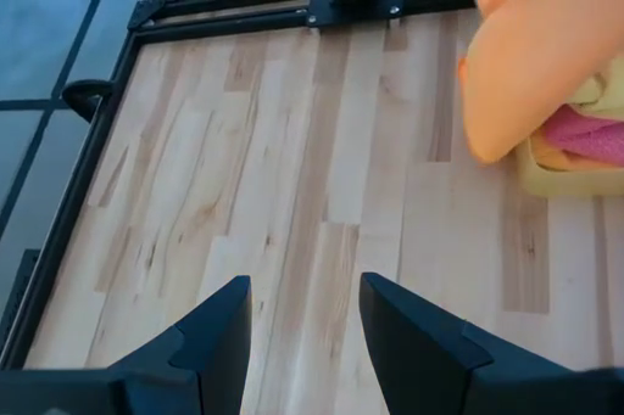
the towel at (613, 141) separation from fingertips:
0.38 meters
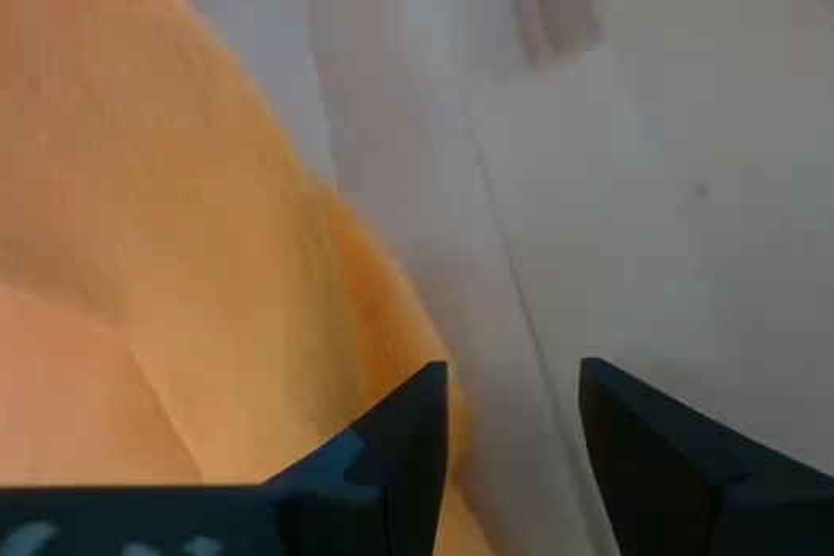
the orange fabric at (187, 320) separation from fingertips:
0.10 meters
